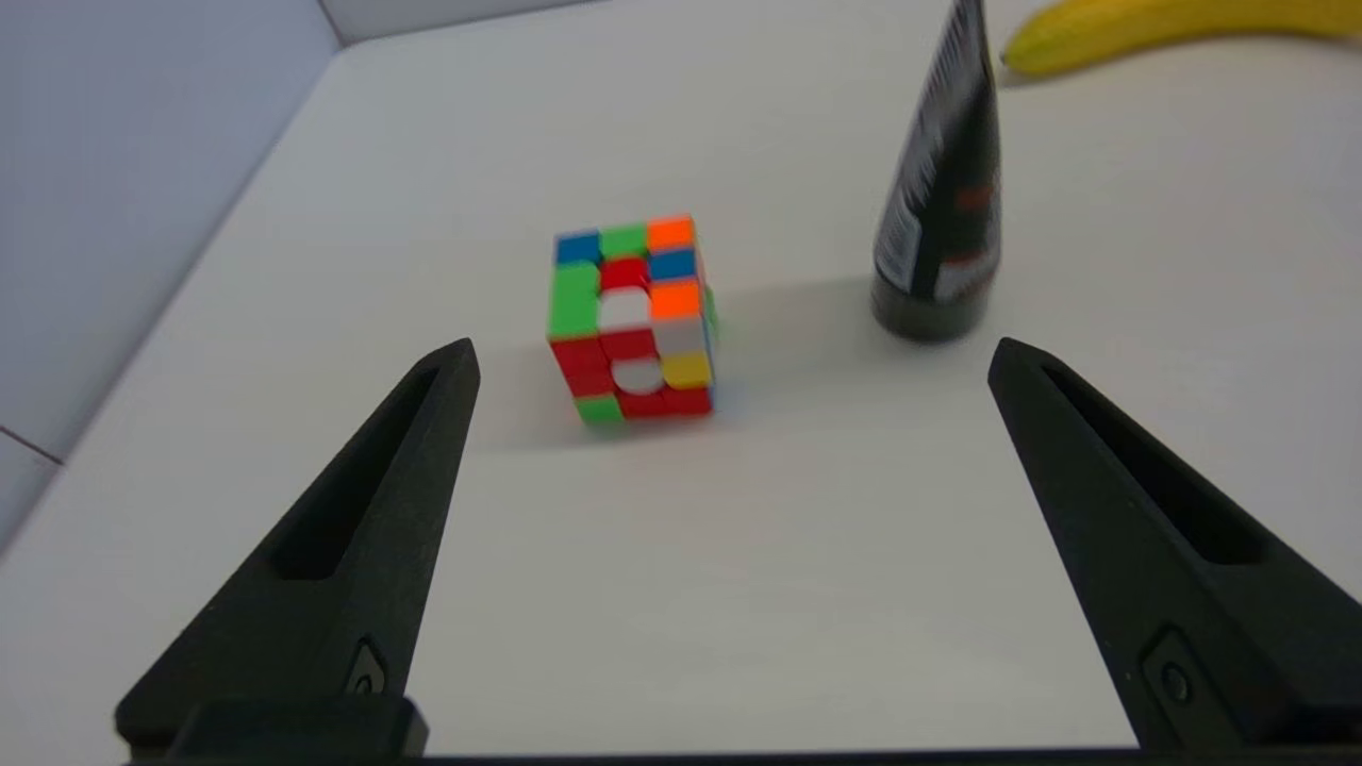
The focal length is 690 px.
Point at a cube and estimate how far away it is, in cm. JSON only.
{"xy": [631, 304], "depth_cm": 24.4}
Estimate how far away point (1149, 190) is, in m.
0.317
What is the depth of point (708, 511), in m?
0.253
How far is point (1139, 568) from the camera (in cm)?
8.1
